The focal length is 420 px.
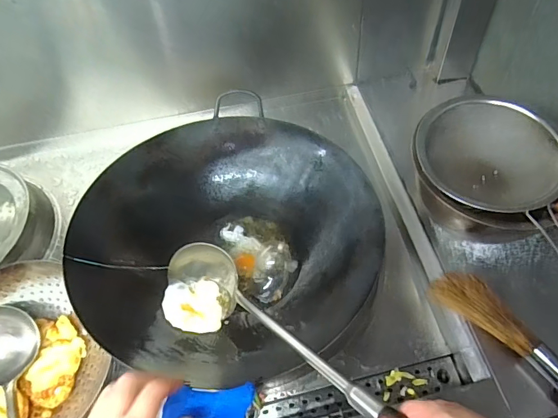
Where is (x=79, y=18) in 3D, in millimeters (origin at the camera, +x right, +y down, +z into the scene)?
(-625, -601, 1372)

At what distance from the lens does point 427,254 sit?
2.617ft

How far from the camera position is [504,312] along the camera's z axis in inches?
25.94

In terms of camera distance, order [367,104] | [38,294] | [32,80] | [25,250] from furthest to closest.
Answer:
[32,80], [367,104], [25,250], [38,294]

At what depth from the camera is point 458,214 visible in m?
0.699

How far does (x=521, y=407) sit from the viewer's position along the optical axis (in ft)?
2.186

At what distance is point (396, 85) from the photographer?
1.044 metres

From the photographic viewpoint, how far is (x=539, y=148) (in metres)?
0.742

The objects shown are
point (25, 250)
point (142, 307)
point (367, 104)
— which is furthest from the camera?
point (367, 104)

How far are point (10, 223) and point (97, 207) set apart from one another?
26.5 cm

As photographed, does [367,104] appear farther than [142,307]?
Yes

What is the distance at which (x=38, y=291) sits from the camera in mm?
784

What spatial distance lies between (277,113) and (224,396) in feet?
2.498

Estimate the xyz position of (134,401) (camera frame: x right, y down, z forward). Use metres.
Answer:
(-0.134, 0.180, 0.403)

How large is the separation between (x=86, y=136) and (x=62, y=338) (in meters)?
0.508

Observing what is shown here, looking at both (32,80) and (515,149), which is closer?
(515,149)

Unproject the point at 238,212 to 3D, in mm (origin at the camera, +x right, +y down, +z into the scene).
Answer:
(-80, 6, 864)

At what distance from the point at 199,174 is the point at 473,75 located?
2.379 feet

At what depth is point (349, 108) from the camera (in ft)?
3.437

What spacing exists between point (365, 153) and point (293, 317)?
441mm

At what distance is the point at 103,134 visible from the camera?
1.054m

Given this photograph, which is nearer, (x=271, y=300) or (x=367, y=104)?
(x=271, y=300)

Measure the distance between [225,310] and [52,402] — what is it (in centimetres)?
31.2
